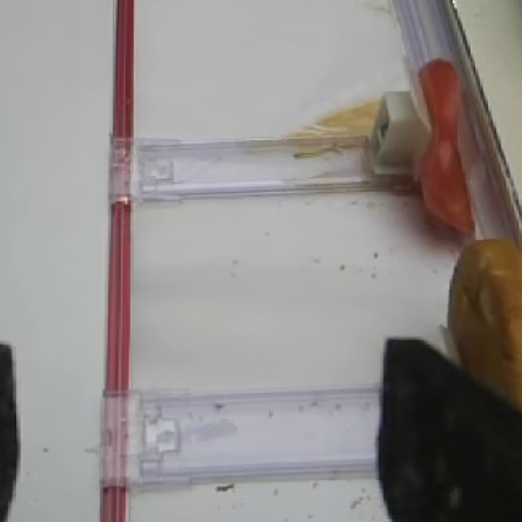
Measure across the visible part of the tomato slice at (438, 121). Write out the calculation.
Physical size ~ 7.8 cm
Edge pixels: (433, 62), (449, 225)
Size in pixels = sqrt((449 - 433)**2 + (225 - 62)**2) = 164 px
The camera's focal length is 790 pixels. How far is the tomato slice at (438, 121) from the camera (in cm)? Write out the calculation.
Distance from the camera = focal length * physical size / size in pixels = 790 * 7.8 / 164 = 37.6 cm
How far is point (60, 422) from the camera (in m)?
0.321
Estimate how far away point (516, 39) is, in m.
0.440
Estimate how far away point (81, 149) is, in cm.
39.9
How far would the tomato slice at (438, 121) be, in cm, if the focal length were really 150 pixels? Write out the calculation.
Distance from the camera = focal length * physical size / size in pixels = 150 * 7.8 / 164 = 7.1 cm
